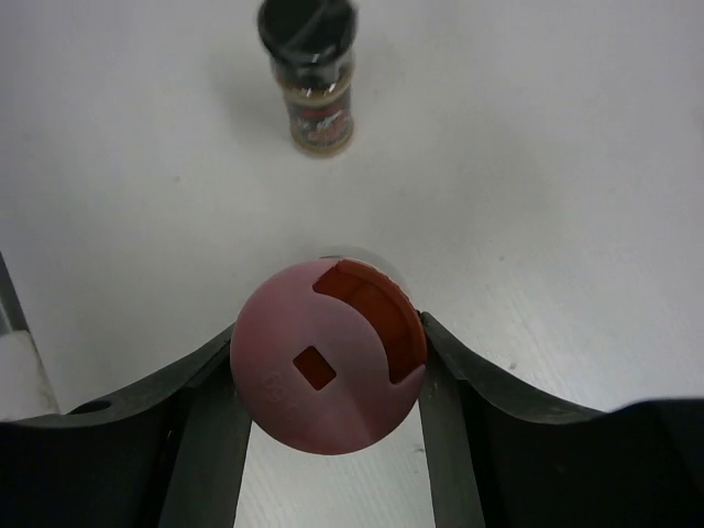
Could you check which is nearer to the camera, the surface at <24, 139> or the pink-capped bottle near <328, 358>?
Answer:
The pink-capped bottle near <328, 358>
How far away from the viewer does the surface at <671, 382> sit?
Answer:
0.255 m
Quick one: how much further out is the surface at <607, 267> than the surface at <281, 73>?
Answer:
0.078 m
How far from the surface at <24, 139> is the surface at <444, 483>?
Answer:
0.303 m
how far apart the surface at <671, 382> and the pink-capped bottle near <328, 358>
Answer:
0.250 m
what depth is the surface at <179, 208> at
Answer:
0.259 m
What's the depth of the surface at <444, 483> in this frame?
Answer:
0.100 m
